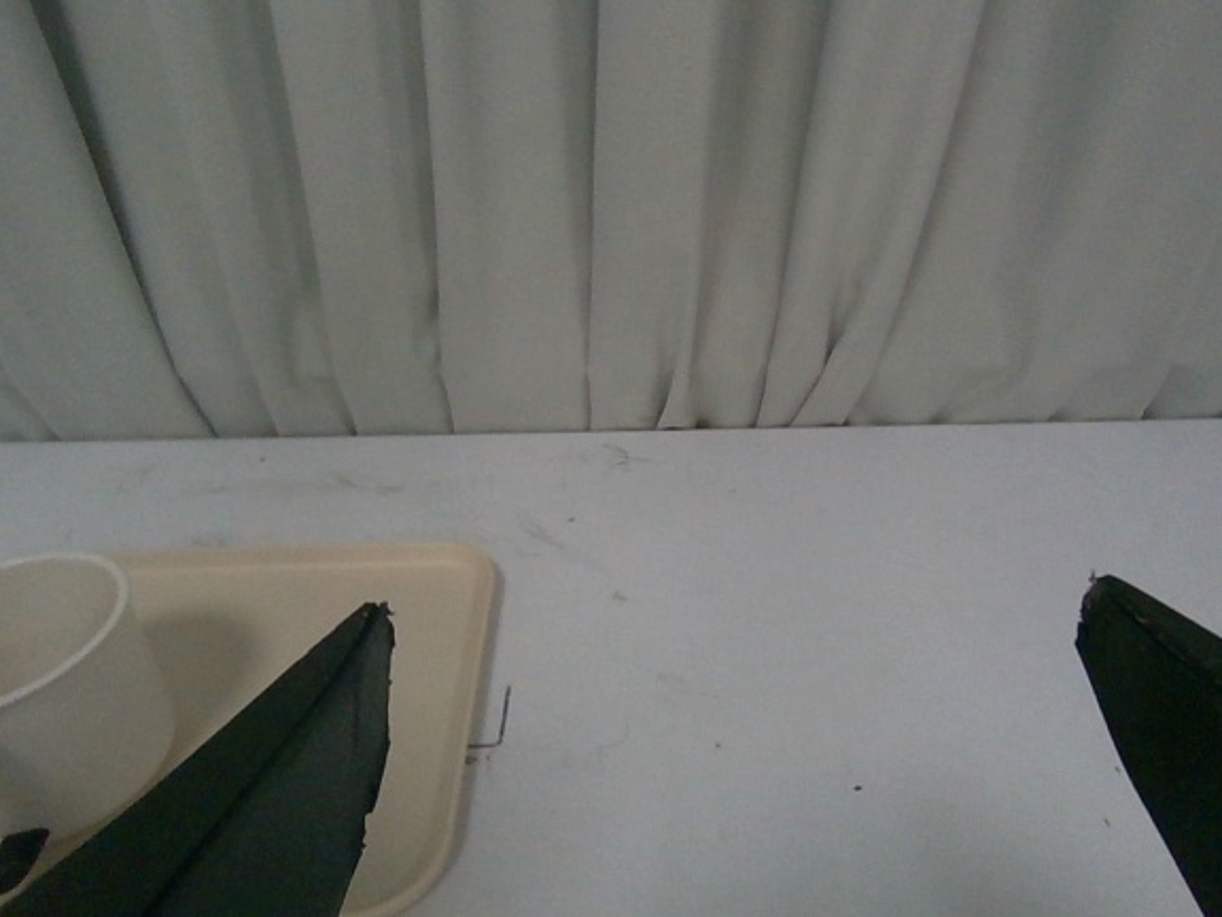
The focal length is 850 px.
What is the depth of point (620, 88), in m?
0.467
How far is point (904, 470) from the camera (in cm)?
58.2
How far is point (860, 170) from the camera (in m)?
0.499
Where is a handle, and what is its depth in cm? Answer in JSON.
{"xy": [7, 873], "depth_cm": 30.9}
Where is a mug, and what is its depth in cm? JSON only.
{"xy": [64, 714], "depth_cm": 31.8}
